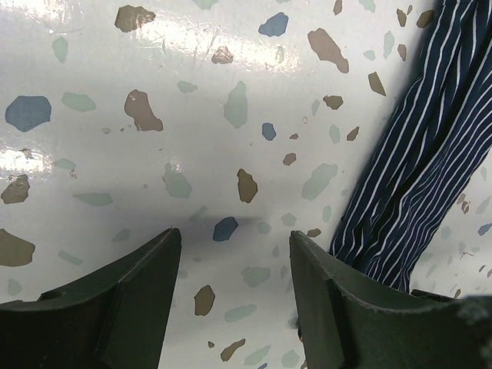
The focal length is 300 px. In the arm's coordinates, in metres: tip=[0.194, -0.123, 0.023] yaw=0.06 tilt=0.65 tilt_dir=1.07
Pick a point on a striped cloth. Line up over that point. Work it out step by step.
Striped cloth: at (436, 140)
Going straight down, the gripper lands at: (224, 224)
Error right in the image ≈ 0.121 m
Error up in the image ≈ 0.043 m
Image right, in the arm's axes = (cos(yaw), sin(yaw)) = (cos(0.06), sin(0.06)) = (0.998, 0.060)
Image up, in the arm's axes = (-sin(yaw), cos(yaw)) = (-0.060, 0.998)
Move = error right * image right + error up * image up = 0.121 * (0.998, 0.060) + 0.043 * (-0.060, 0.998) = (0.118, 0.050) m
Target = tip + move = (0.194, -0.123) + (0.118, 0.050) = (0.312, -0.073) m
Length of the move = sqrt(0.118^2 + 0.050^2) = 0.128 m
Already lined up (within 0.02 m)? 0.128 >= 0.02, so no
